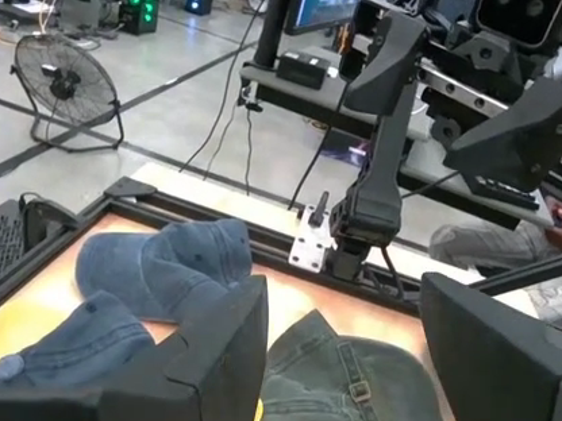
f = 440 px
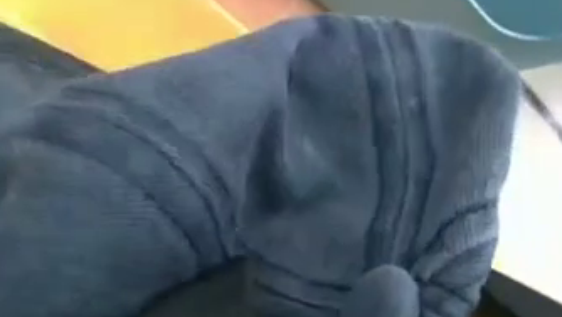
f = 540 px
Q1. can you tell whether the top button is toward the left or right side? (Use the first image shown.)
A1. left

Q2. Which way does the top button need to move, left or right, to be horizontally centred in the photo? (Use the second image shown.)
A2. left

